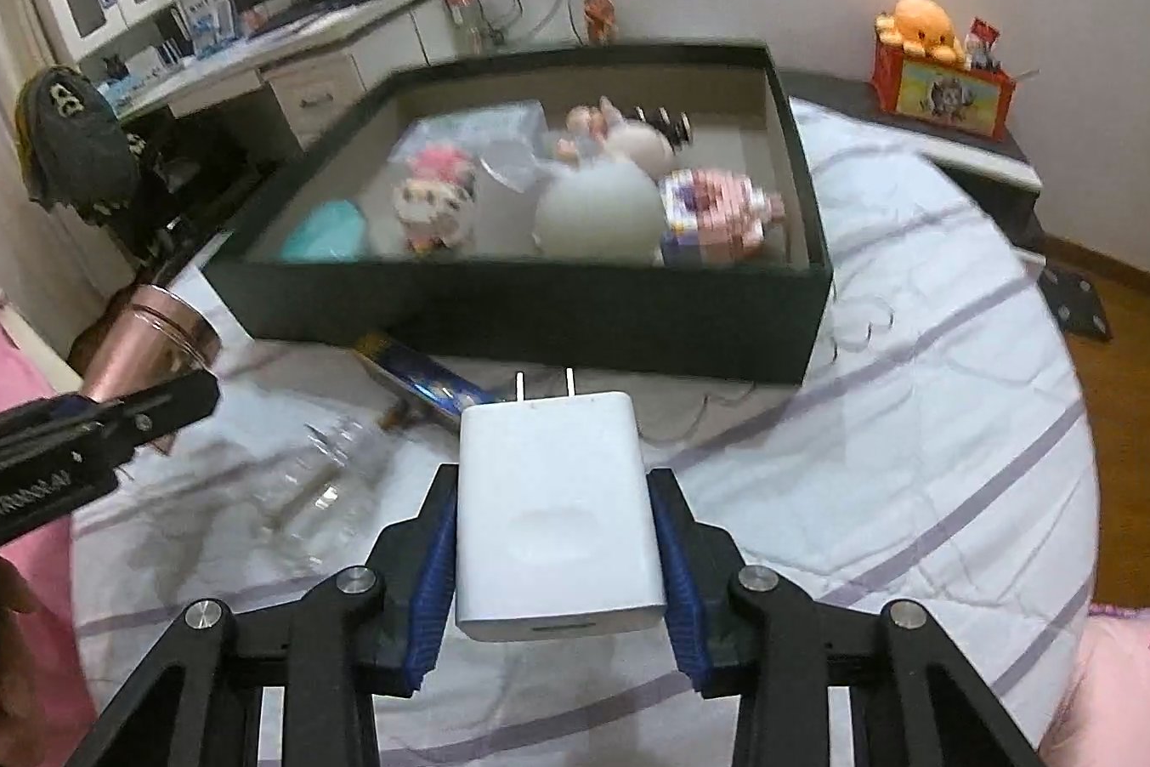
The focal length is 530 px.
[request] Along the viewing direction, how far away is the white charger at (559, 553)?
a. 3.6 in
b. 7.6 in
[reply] a.
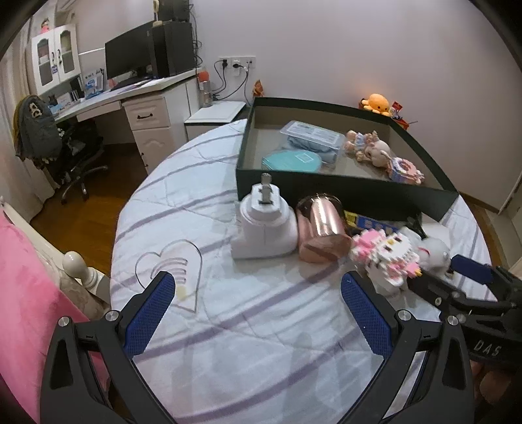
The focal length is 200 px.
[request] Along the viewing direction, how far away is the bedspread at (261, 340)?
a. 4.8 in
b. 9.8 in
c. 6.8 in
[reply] a.
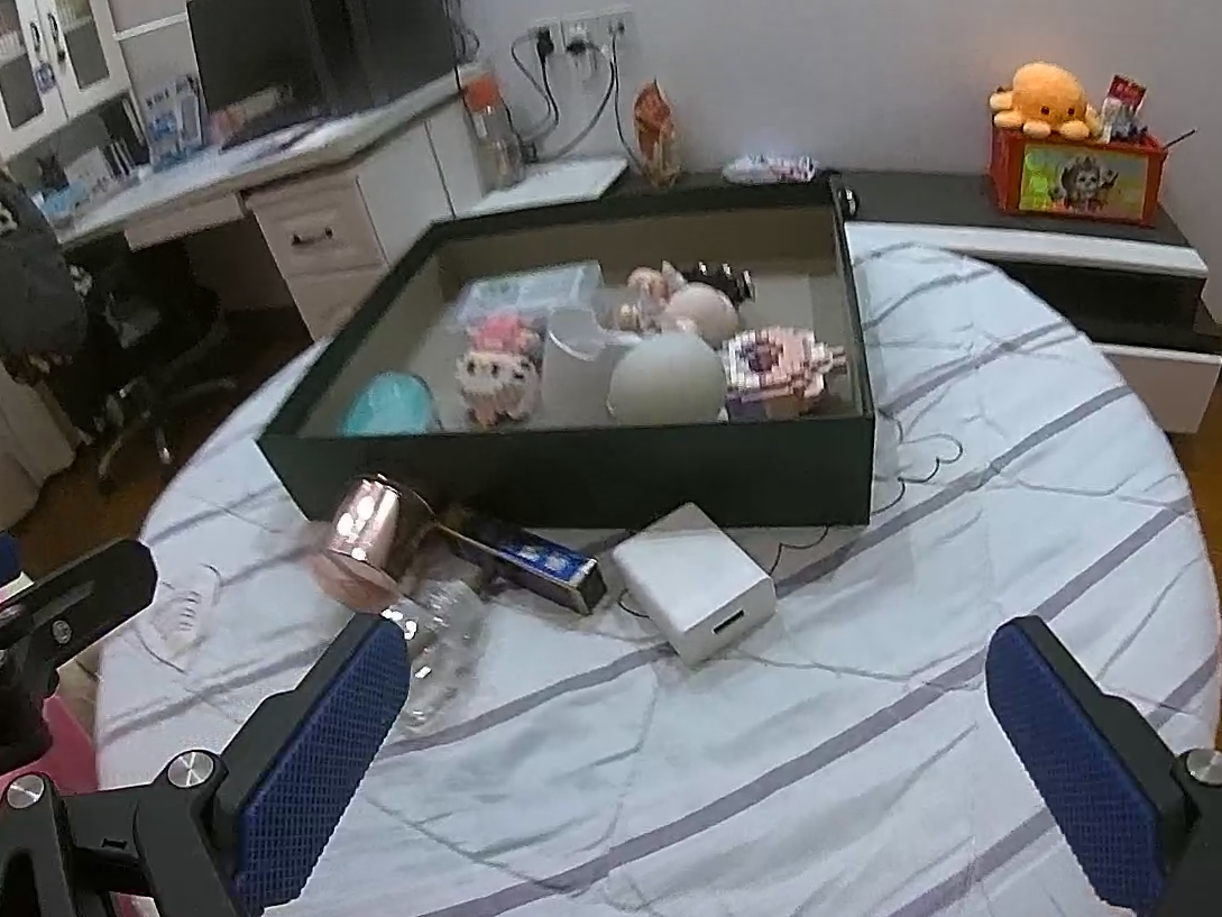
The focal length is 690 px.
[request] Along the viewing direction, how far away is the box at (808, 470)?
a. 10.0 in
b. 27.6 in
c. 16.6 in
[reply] a.
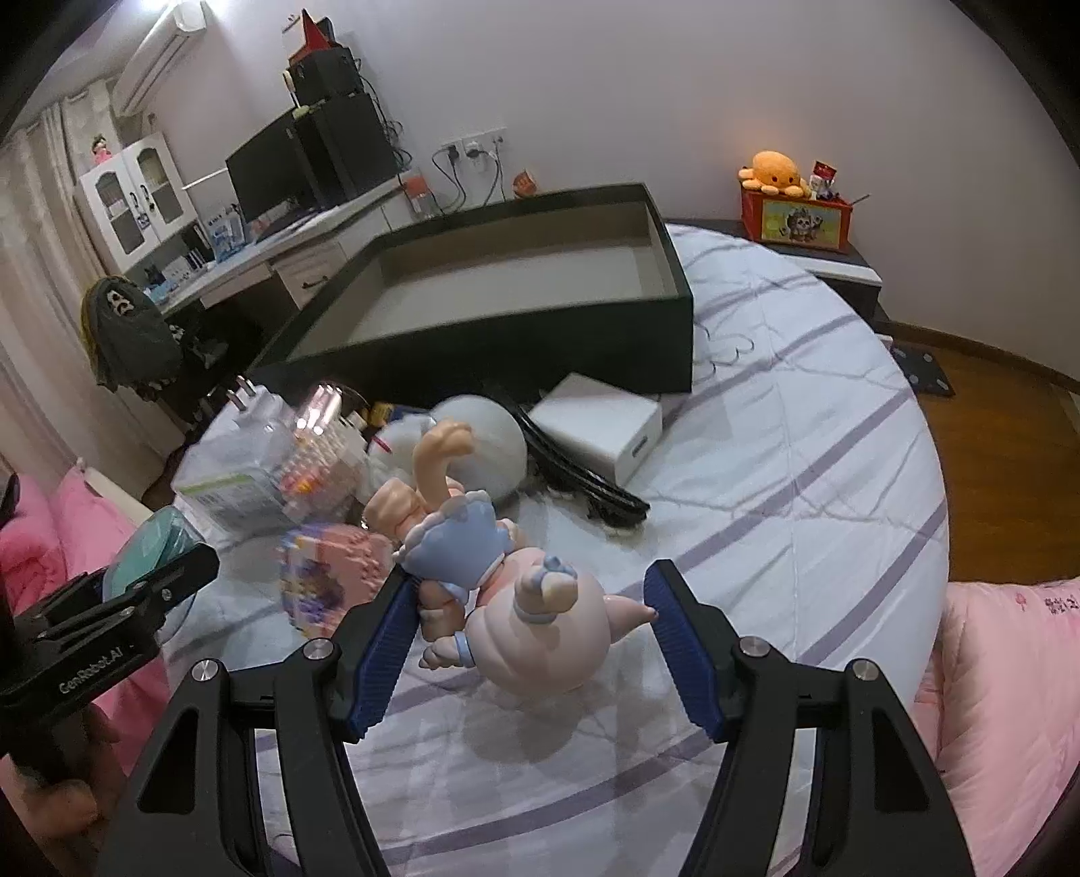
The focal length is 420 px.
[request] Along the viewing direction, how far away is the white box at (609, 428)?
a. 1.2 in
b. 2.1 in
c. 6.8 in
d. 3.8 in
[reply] c.
